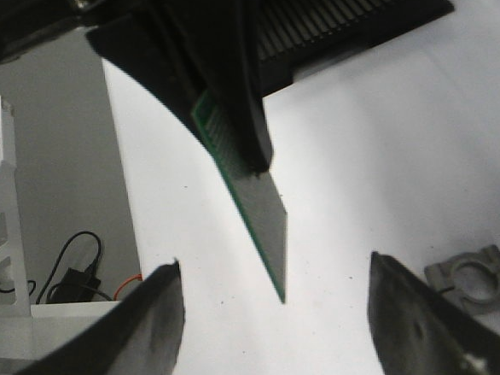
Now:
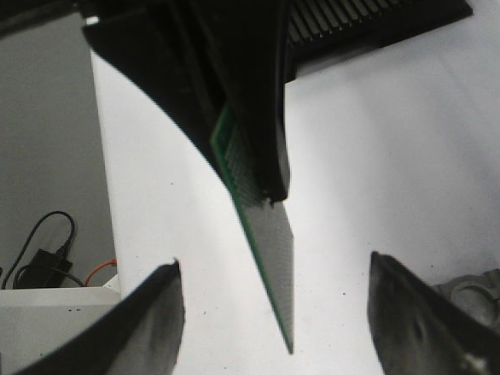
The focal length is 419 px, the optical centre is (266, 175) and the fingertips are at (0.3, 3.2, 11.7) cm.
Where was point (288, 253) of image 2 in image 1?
[281, 226]
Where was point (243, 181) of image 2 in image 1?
[227, 153]
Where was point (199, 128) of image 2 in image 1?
[183, 107]
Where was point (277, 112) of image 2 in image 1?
[250, 92]
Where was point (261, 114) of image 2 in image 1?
[236, 93]
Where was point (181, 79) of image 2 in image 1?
[167, 69]
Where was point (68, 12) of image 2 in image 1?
[75, 26]
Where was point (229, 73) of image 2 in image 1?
[205, 59]
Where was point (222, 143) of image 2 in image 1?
[202, 116]
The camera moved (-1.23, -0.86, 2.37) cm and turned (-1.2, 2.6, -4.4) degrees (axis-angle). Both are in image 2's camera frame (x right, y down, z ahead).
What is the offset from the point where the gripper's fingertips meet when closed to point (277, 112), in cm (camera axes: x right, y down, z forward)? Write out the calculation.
Same point in image 1: (250, 92)
Lens distortion: small
Corrected for the turn = (250, 92) rotated by (1.2, -2.6, 4.4) degrees = (238, 81)
Disparity in x = 238 - 277 = -39 px
Pixels from centre = 238 - 266 = -28 px
Depth = (focal length * move right - pixels from centre * move ahead) / disparity = (419 * (-1.23) - (-28) * 2.37) / (-39) = (-515.37 - (-66.36)) / (-39) = -449.01 / (-39) = 11.5 cm
Right of the camera = (x - centre x) * depth / focal length = (277 - 266) * 11.5 / 419 = 0.3 cm
Down from the camera = (y - centre y) * depth / focal length = (112 - 175) * 11.5 / 419 = -1.7 cm
Offset = (right, down, depth) - fingertips = (0.3, -1.7, 11.5) - (0.3, 3.2, 11.7) = (0.0, -4.9, -0.2) cm
Between the fingers? no
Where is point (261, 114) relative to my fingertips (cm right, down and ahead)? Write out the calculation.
Same point in image 1: (236, 93)
Lens distortion: small
Corrected for the turn = (236, 93) rotated by (1.2, -2.6, 4.4) degrees = (223, 81)
Disparity in x = 223 - 261 = -38 px
Pixels from centre = 223 - 266 = -43 px
Depth = (focal length * move right - pixels from centre * move ahead) / disparity = (419 * (-1.23) - (-43) * 2.37) / (-38) = (-515.37 - (-101.91)) / (-38) = -413.46 / (-38) = 10.9 cm
Right of the camera = (x - centre x) * depth / focal length = (261 - 266) * 10.9 / 419 = -0.1 cm
Down from the camera = (y - centre y) * depth / focal length = (114 - 175) * 10.9 / 419 = -1.6 cm
Offset = (right, down, depth) - fingertips = (-0.1, -1.6, 10.9) - (0.3, 3.2, 11.7) = (-0.4, -4.8, -0.8) cm
Between the fingers? no
